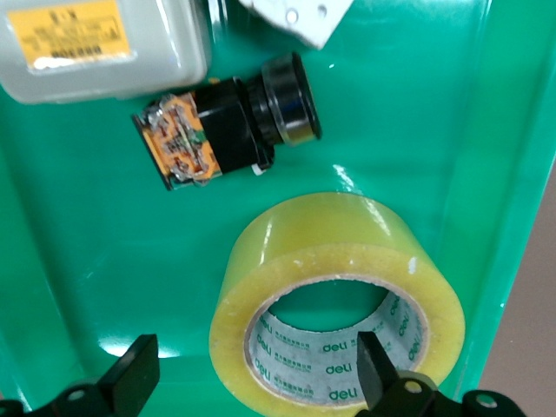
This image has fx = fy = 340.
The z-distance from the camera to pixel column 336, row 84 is 0.143 m.
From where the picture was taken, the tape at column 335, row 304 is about 0.196 m away.
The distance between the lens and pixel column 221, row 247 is 0.177 m.
